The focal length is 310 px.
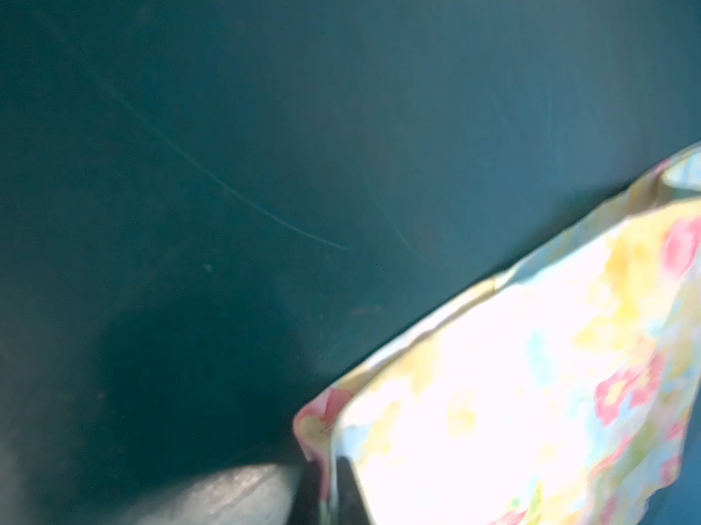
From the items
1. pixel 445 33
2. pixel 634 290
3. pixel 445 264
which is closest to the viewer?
pixel 445 33

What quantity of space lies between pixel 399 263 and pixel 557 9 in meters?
0.102

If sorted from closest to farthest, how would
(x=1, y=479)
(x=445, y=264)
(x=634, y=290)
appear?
(x=1, y=479) → (x=445, y=264) → (x=634, y=290)

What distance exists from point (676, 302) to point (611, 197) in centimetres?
10.4

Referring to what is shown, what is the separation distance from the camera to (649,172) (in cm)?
18.9

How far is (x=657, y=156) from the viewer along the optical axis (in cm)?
19.0

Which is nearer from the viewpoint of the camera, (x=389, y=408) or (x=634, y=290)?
(x=389, y=408)

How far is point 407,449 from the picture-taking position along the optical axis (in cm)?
11.9

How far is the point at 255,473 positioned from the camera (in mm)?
89

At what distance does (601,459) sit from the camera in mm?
219

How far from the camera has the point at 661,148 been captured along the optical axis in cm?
19.0

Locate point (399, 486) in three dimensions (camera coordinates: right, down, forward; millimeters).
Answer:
(19, 84, 120)

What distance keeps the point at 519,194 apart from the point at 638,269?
0.110 meters

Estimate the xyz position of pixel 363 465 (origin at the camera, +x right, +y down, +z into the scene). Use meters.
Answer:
(0.004, 0.069, 0.108)

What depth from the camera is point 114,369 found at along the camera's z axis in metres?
0.064

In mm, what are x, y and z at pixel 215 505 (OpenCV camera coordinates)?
(-39, 66, 84)

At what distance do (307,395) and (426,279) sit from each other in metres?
0.055

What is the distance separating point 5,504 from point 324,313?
8.0cm

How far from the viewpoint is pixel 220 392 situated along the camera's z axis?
0.257 ft

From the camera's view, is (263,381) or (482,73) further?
(482,73)

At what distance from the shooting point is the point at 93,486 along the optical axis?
0.217 ft

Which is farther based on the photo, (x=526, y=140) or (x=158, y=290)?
(x=526, y=140)

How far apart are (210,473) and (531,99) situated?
15.8cm
